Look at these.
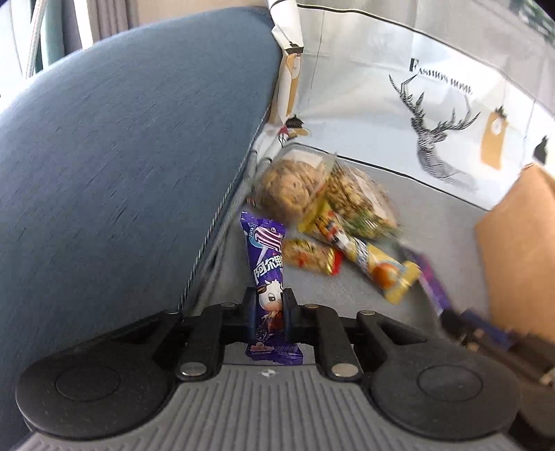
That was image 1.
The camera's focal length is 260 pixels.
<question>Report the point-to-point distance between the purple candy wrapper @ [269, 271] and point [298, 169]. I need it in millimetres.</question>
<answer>~102 millimeters.</answer>
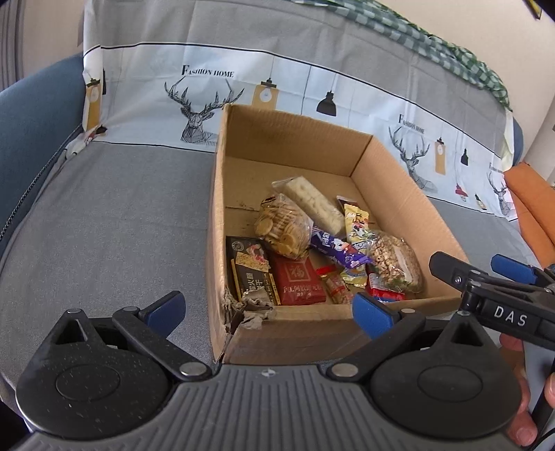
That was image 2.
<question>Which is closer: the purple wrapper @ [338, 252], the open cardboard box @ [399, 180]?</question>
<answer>The purple wrapper.</answer>
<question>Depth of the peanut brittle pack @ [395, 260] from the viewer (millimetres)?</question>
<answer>~295 millimeters.</answer>
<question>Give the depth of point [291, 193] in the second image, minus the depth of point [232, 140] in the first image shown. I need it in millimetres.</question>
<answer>176 millimeters.</answer>
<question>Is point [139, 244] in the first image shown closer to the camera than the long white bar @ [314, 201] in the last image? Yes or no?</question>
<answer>Yes.</answer>
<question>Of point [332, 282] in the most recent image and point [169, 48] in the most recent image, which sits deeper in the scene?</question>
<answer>Point [169, 48] in the most recent image.</answer>
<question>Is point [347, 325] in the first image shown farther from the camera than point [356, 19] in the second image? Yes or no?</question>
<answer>No.</answer>
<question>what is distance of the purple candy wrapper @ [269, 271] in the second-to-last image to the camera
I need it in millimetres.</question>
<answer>~149 millimeters.</answer>
